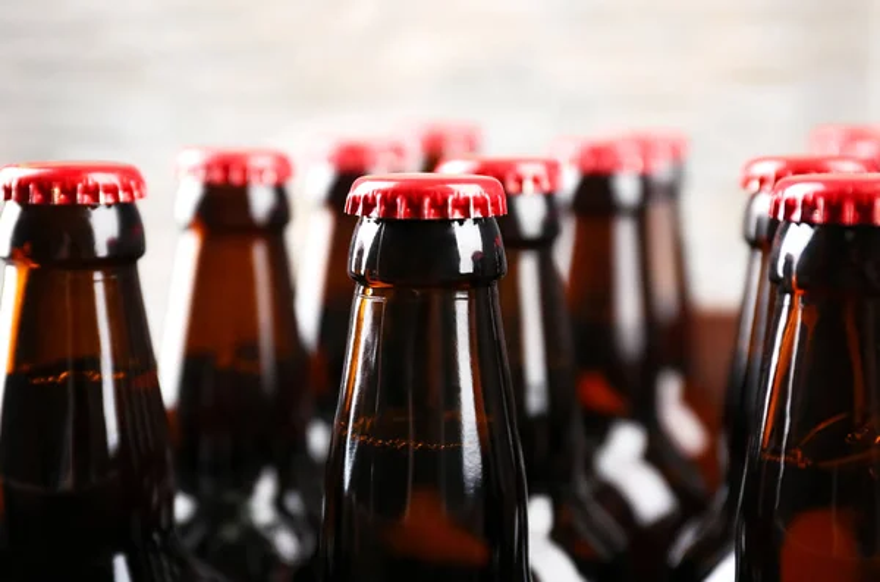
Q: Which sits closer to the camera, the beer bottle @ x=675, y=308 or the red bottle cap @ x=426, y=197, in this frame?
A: red bottle cap
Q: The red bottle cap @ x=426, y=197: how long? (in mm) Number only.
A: 31
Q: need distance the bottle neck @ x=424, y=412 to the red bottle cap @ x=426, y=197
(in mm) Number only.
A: 44
